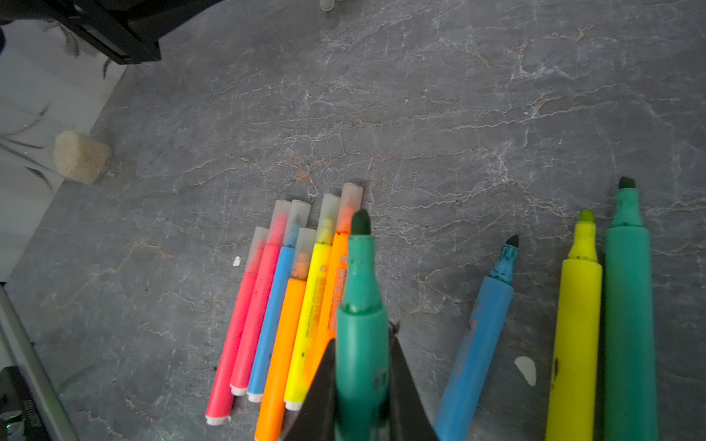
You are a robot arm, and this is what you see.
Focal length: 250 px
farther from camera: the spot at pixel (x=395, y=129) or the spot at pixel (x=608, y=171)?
the spot at pixel (x=395, y=129)
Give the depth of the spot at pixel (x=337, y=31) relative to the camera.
around 0.255 m
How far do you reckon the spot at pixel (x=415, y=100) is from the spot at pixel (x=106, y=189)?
around 0.439 m
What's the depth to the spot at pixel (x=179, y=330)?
around 0.226 m
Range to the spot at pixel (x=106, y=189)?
around 0.355 m
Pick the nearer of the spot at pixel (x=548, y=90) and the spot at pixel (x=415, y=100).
the spot at pixel (x=548, y=90)
